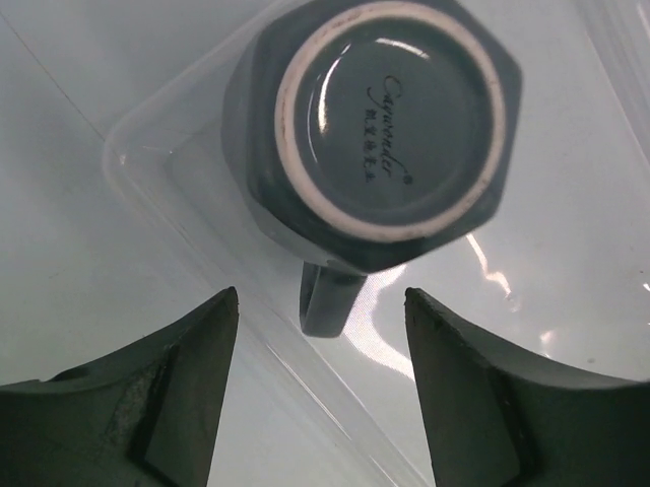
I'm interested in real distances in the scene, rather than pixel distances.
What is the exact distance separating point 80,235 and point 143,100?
69 mm

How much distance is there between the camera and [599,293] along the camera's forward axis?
233 millimetres

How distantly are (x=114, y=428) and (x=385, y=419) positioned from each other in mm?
197

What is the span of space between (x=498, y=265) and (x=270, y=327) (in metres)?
0.128

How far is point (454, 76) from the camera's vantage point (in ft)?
0.277

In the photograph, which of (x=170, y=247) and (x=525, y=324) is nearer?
(x=170, y=247)

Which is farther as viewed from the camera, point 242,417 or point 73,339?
point 242,417

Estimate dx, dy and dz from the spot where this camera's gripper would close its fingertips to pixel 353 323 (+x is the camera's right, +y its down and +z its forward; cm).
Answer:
(1.6, 2.3, 6.4)

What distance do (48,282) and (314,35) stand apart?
176 mm

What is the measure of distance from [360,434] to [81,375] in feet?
0.636

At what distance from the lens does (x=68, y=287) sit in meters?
0.187

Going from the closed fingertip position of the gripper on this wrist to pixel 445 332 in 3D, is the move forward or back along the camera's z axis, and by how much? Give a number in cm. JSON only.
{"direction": "back", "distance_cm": 5.1}

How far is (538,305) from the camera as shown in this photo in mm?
228

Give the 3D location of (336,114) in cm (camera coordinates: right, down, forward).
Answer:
(0.2, -2.8, 8.4)

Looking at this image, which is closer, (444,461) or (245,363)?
(444,461)

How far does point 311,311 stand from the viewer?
14.4 centimetres

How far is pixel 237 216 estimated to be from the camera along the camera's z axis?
0.627ft

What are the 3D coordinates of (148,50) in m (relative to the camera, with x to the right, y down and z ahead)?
(-0.077, -0.085, 0.169)

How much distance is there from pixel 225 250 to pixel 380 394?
120 mm

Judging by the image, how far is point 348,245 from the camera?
89 mm

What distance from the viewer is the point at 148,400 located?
72 millimetres

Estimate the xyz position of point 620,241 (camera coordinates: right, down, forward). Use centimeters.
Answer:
(16.8, -0.3, 22.6)

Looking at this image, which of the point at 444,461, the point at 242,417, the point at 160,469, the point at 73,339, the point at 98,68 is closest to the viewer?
the point at 160,469

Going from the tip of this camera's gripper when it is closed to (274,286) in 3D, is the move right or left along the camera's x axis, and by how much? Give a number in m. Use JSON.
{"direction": "left", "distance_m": 0.025}

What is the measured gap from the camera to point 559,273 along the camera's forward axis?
0.225m

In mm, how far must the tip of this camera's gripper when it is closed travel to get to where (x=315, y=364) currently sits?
81

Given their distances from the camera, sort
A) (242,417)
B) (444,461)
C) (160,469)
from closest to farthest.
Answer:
1. (160,469)
2. (444,461)
3. (242,417)
